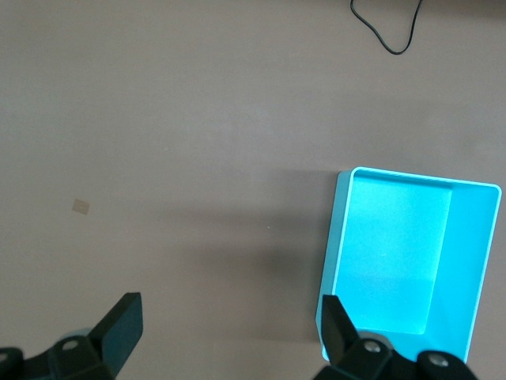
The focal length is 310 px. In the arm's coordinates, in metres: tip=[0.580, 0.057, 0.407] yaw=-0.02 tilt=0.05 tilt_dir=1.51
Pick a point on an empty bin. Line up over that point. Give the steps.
Empty bin: pixel (332, 246)
Spot straight below the gripper: (246, 209)
Gap right in the image ≈ 0.149 m
Gap up in the image ≈ -0.061 m
Image right, in the arm's axes = (cos(yaw), sin(yaw)) = (cos(-0.02), sin(-0.02)) = (1.000, -0.020)
Image up, in the arm's axes = (-sin(yaw), cos(yaw)) = (0.020, 1.000)
Move = gap right × image right + gap up × image up = 0.149 × (1.000, -0.020) + (-0.061) × (0.020, 1.000) = (0.148, -0.064) m
Target = tip + move = (0.580, 0.057) + (0.148, -0.064) = (0.728, -0.007) m
Distance to move = √(0.148² + (-0.064)²) = 0.161 m
Lined up before moving (within 0.02 m)? 0.161 ≥ 0.02, so no
